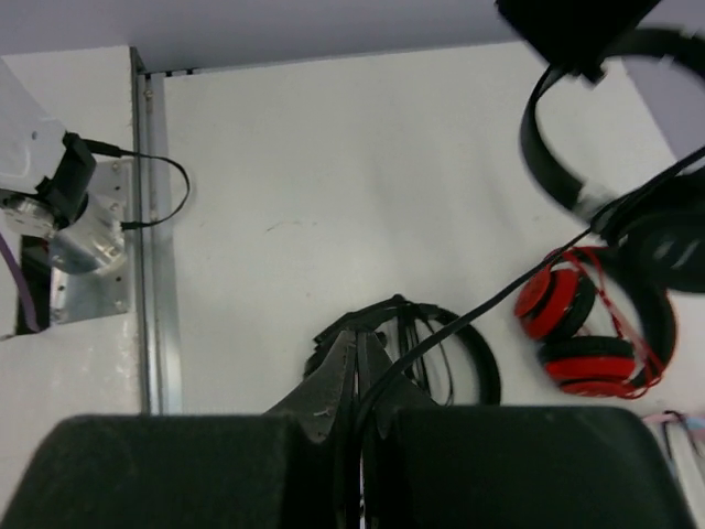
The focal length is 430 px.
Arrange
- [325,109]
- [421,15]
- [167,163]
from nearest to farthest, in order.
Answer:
[167,163]
[325,109]
[421,15]

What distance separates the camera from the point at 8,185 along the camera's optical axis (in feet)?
1.08

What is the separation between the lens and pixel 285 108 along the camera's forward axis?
59.5 cm

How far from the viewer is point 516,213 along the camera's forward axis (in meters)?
0.56

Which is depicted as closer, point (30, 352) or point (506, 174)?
point (30, 352)

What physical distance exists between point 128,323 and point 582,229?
558 millimetres

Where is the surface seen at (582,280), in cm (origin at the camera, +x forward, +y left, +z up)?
(44.0, -22.9, -1.3)

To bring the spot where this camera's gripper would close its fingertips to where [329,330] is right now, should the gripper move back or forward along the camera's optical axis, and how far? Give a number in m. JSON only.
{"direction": "forward", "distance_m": 0.288}

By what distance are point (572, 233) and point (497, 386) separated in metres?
0.24

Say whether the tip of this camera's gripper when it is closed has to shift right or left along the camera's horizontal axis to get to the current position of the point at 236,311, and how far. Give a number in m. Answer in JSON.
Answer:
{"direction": "left", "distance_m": 0.135}

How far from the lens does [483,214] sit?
0.56m

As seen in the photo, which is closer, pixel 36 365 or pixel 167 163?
pixel 36 365

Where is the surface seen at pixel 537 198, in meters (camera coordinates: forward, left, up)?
(0.570, -0.236, 0.091)

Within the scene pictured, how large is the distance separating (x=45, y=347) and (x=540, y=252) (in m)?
0.57

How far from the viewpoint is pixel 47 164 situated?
13.31 inches

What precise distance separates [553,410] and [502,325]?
1.627 ft

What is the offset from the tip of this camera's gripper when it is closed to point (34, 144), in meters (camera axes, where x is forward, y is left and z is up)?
(0.172, 0.241, 0.115)

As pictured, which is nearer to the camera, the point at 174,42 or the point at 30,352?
the point at 30,352

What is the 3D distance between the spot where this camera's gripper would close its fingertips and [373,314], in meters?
0.30

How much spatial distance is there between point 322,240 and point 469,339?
0.21m

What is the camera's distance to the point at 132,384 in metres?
0.45

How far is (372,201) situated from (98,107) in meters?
0.38

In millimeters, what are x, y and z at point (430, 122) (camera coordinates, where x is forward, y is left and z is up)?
(603, -101, 202)

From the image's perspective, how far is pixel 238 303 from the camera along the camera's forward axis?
490 mm

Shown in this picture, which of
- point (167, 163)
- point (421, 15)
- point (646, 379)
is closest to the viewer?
point (646, 379)

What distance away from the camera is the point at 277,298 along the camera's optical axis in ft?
1.62

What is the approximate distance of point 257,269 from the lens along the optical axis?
0.51m
